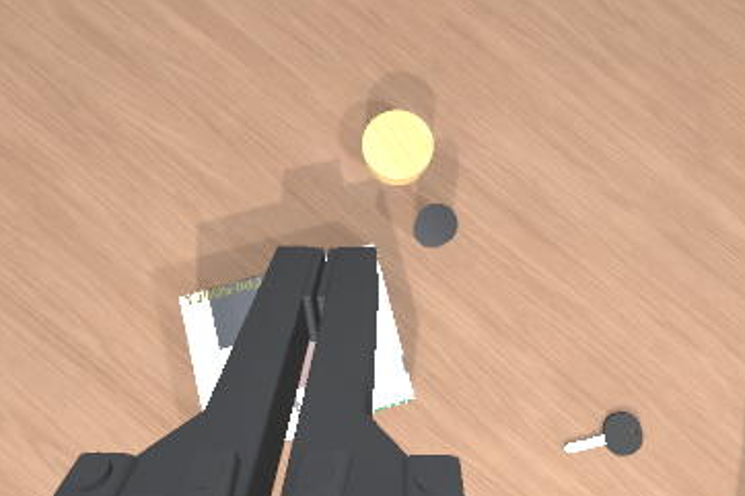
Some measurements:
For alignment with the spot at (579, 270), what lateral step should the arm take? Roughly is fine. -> Right 12 cm
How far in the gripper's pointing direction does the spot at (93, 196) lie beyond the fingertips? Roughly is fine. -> Roughly 21 cm
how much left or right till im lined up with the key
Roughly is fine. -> Right 14 cm
